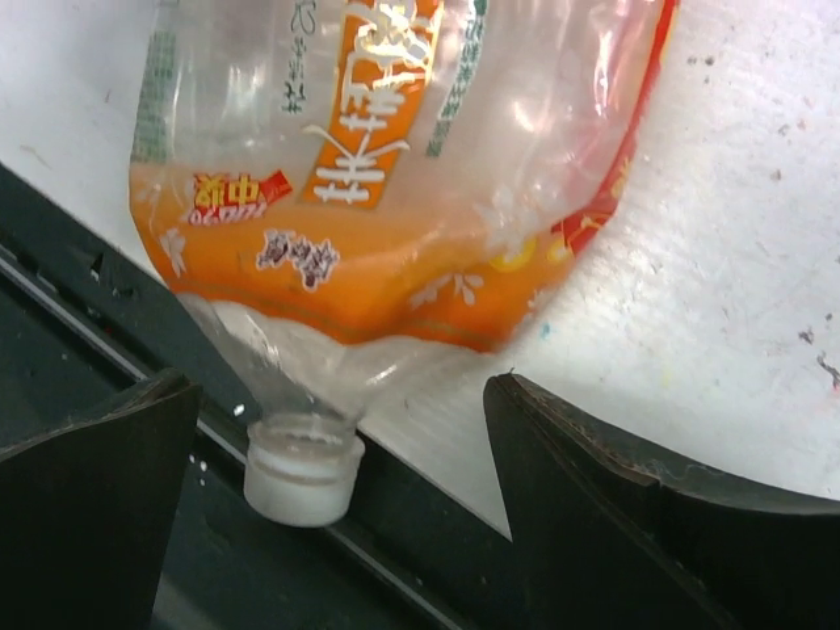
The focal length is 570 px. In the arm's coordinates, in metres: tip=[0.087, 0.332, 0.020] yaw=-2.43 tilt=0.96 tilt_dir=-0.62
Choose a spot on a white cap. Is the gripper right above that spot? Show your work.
White cap: at (303, 460)
Spot straight below the gripper: (340, 383)
Offset right in the picture ≈ -0.006 m
Offset up in the picture ≈ -0.019 m
Picture right, in the arm's axes = (cos(yaw), sin(yaw)) = (cos(-2.43), sin(-2.43)) = (-0.757, -0.653)
Picture up, in the arm's axes = (-sin(yaw), cos(yaw)) = (0.653, -0.757)
Move = offset right × picture right + offset up × picture up = -0.006 × (-0.757, -0.653) + (-0.019) × (0.653, -0.757) = (-0.008, 0.018) m
Goal = tip + move = (0.087, 0.332) + (-0.008, 0.018) = (0.079, 0.350) m
Distance to move = √((-0.008)² + 0.018²) = 0.01970 m
Lined up (within 0.02 m)? 0.01970 < 0.02, so yes
